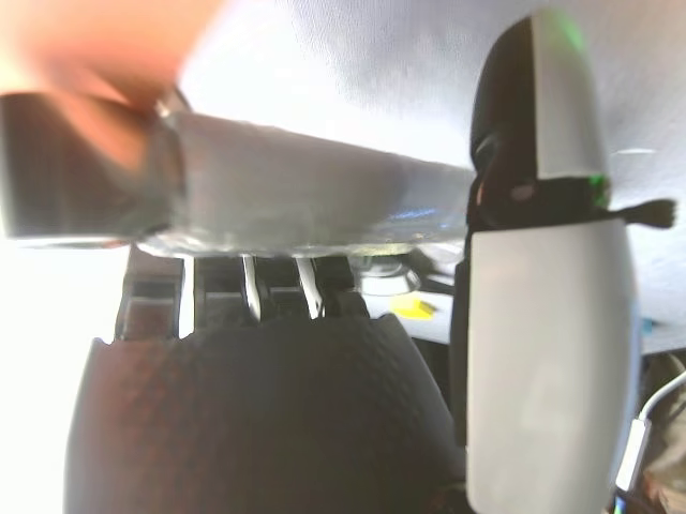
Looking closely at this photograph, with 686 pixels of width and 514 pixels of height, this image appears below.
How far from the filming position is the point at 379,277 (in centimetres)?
40.7

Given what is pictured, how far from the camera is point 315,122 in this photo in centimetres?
19.8

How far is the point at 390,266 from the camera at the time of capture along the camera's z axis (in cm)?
37.6
